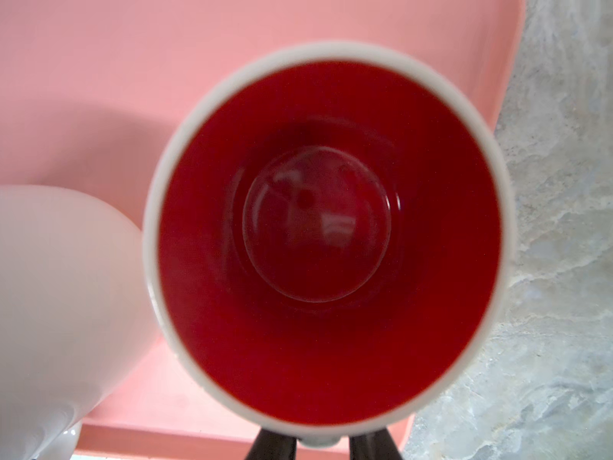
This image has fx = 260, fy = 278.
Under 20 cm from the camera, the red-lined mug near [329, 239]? Yes.
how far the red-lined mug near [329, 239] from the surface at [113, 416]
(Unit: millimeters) 159
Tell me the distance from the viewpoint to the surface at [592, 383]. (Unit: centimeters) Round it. 16
